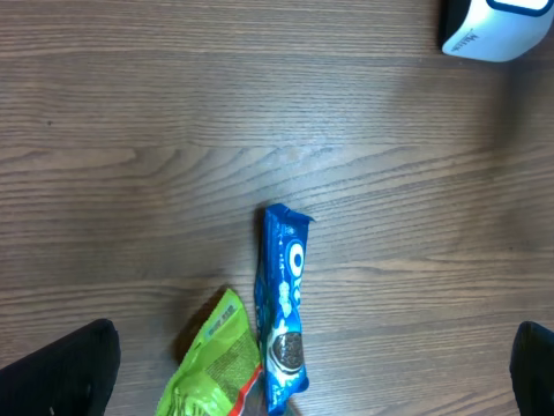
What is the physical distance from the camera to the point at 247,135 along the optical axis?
365 millimetres

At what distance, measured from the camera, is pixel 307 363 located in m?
0.386

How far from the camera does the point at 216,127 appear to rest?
0.361m

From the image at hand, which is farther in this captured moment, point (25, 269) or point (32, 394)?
point (25, 269)

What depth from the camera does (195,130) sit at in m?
0.359

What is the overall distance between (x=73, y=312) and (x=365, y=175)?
30.5 centimetres

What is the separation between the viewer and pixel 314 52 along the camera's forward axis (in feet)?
1.213

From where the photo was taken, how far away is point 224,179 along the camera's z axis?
36.5 cm

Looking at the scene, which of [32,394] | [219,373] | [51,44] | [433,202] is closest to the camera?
[32,394]

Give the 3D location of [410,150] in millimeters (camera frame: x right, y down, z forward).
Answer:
(142, -61, 388)

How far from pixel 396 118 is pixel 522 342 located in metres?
0.337

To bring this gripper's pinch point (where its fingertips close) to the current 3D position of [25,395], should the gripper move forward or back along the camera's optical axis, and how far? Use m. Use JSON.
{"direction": "back", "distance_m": 0.022}

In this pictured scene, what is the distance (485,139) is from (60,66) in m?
0.427

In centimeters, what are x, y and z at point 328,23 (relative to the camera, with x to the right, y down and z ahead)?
(5.2, -18.4, 37.0)

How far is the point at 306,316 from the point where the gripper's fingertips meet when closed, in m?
0.299

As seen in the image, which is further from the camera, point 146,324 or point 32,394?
point 146,324

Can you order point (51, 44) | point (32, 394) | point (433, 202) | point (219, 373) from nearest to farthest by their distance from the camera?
point (32, 394)
point (219, 373)
point (51, 44)
point (433, 202)

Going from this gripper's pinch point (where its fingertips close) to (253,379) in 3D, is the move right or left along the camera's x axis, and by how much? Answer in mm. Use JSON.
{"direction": "left", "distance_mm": 29}

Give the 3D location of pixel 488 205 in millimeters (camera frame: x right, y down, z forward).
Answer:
(240, -3, 403)

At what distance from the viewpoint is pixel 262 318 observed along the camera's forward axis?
35.4 centimetres

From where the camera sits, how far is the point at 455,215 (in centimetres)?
39.8

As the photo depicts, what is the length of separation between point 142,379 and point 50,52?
1.002 ft

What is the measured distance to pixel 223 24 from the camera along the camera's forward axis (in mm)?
357

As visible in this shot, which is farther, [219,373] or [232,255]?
[232,255]

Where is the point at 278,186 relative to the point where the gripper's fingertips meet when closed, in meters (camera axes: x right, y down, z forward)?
(-0.005, -0.055, 0.277)

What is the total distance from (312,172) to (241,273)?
0.397 ft

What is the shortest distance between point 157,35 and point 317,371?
36.3cm
